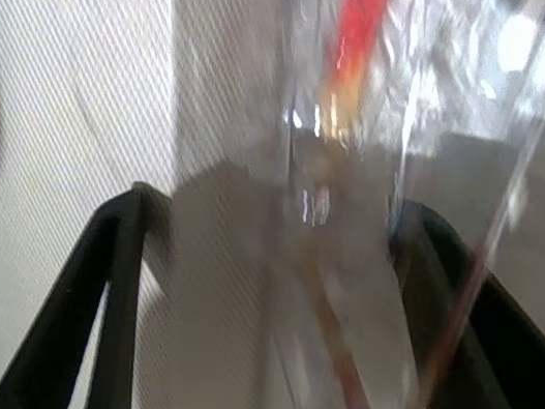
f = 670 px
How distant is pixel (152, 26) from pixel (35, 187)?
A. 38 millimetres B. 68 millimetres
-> B. 68 millimetres
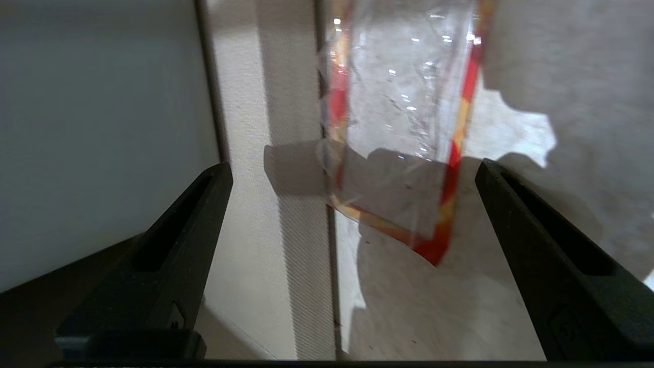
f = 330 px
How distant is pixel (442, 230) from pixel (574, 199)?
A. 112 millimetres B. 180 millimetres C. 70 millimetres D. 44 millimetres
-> D. 44 millimetres
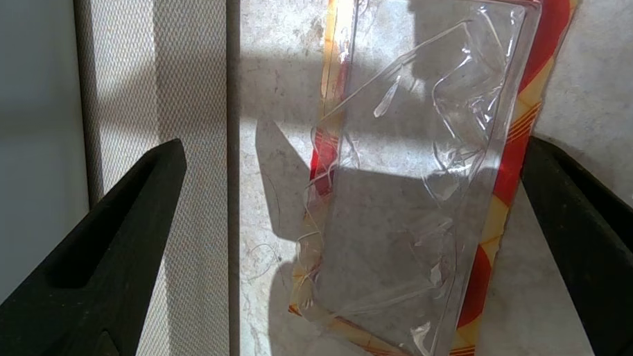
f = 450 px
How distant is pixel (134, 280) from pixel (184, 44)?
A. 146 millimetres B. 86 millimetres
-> B. 86 millimetres
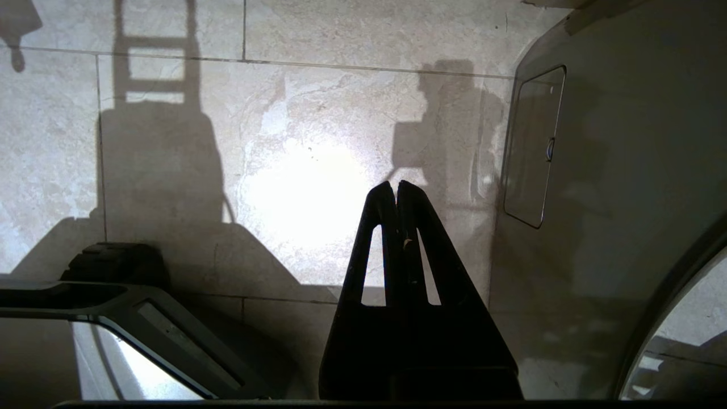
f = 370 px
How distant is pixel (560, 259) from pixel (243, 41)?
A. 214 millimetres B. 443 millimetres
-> B. 443 millimetres
